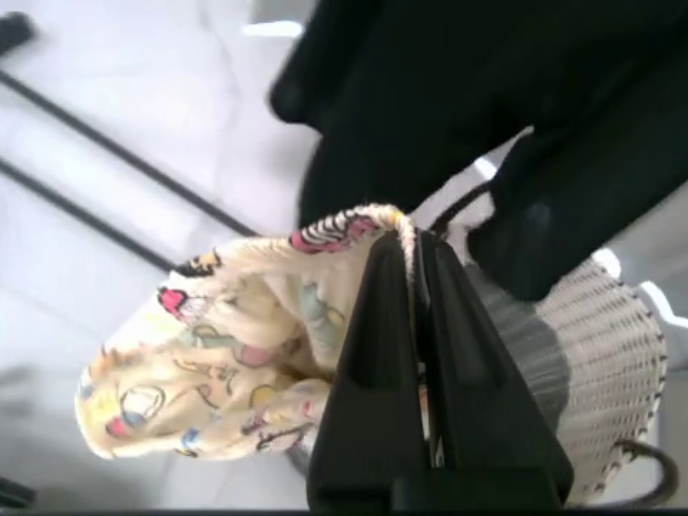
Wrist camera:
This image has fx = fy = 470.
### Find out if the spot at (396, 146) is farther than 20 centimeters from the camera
yes

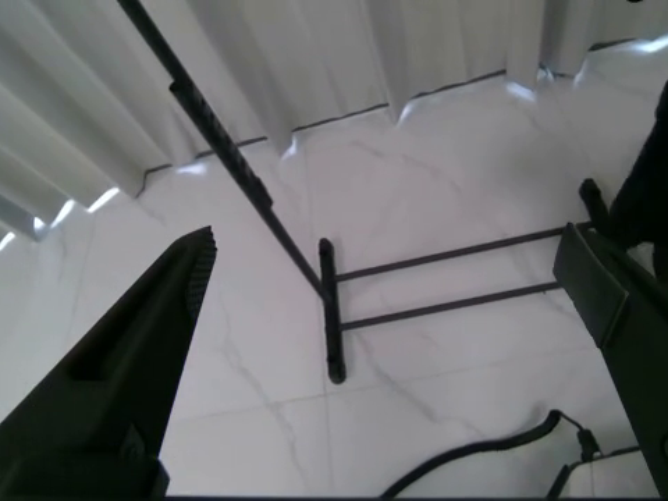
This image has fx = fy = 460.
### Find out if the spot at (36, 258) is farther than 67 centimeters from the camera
yes

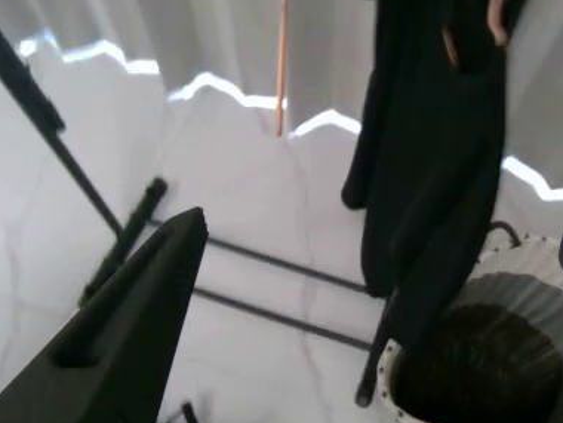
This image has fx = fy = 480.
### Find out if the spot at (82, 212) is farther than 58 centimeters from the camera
yes

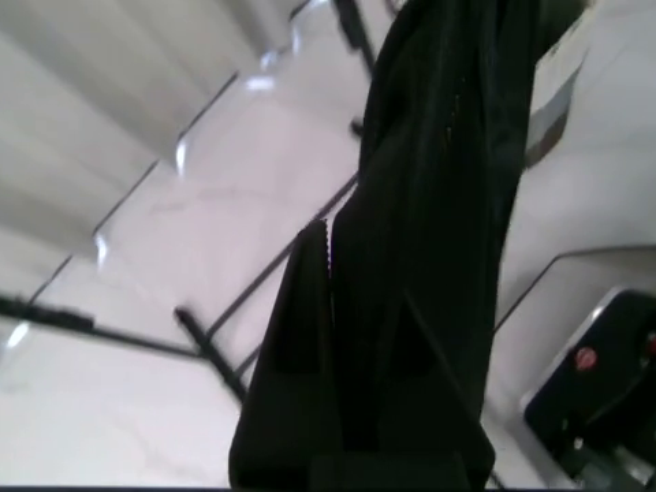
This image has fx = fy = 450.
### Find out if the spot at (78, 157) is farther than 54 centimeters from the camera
yes

